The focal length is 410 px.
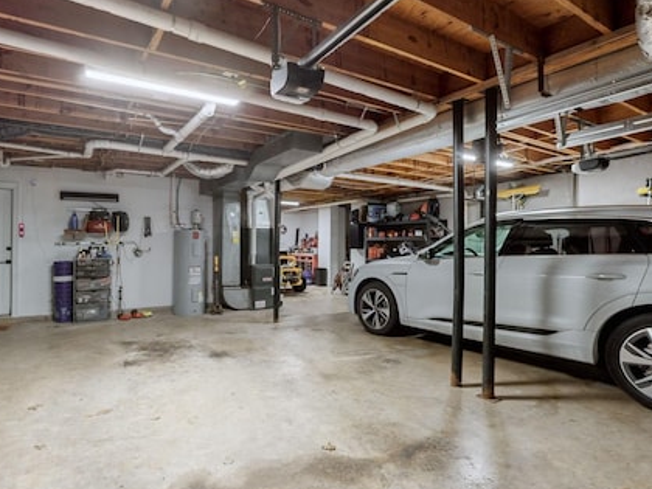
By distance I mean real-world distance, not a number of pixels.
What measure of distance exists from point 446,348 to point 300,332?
1666 mm

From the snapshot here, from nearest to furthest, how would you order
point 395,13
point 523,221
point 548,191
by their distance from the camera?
point 395,13
point 523,221
point 548,191

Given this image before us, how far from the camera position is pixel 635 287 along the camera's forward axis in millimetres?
3042

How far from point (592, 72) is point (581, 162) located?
288 centimetres

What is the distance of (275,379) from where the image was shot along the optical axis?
3.25m

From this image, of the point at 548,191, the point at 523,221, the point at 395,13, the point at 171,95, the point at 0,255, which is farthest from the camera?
the point at 548,191

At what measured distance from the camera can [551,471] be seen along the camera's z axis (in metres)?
2.12

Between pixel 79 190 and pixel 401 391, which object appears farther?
pixel 79 190

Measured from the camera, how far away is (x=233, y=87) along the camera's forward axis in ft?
9.40

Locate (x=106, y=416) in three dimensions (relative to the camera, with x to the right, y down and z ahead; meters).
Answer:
(-1.40, 1.09, 2.42)

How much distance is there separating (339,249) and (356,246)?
4.33 ft

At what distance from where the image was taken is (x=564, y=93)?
286 centimetres

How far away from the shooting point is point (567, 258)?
11.3 feet

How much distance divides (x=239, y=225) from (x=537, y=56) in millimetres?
5108

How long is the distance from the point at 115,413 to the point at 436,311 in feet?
9.85

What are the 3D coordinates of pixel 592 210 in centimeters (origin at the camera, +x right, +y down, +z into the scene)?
(204, -27, 349)

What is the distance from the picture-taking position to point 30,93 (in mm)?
3025

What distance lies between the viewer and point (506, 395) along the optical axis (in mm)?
3124

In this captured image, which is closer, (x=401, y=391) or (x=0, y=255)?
(x=401, y=391)

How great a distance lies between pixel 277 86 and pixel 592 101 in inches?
79.9

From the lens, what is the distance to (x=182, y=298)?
6116 millimetres

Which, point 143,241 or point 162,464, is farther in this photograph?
point 143,241

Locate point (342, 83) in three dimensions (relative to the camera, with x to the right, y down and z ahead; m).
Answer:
(0.09, -1.09, 2.79)
